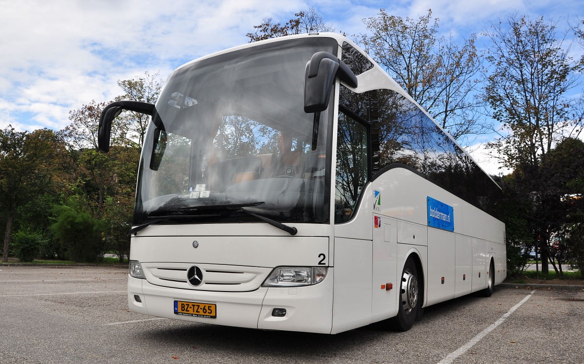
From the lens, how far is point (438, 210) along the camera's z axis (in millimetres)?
8519

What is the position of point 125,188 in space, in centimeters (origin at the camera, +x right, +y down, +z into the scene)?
(-964, 39, 2888)

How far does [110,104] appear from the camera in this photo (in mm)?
5976

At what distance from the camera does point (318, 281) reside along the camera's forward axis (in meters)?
4.65

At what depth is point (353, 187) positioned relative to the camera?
5.41 m

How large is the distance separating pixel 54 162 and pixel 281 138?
26.7 meters

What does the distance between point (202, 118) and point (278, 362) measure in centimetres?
272

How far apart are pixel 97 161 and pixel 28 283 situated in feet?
71.1

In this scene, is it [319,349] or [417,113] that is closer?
[319,349]

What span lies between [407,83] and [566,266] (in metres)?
10.3

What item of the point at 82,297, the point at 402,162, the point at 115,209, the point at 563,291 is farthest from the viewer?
the point at 115,209

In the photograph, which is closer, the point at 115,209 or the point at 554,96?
the point at 554,96

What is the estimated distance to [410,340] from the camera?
619cm

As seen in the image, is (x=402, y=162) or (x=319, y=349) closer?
(x=319, y=349)

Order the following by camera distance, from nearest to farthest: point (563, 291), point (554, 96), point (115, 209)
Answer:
point (563, 291)
point (554, 96)
point (115, 209)

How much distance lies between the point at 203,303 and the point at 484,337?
3.93 m

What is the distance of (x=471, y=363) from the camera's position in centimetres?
496

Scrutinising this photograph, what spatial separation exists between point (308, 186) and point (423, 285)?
3.48 m

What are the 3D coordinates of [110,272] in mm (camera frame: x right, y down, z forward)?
(-8146, 4048, 22352)

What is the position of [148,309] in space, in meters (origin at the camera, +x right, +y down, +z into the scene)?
(-1.56, 1.39, 5.43)

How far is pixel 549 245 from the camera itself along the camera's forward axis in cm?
1857

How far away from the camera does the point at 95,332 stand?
6067 millimetres

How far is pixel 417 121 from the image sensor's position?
26.1 feet
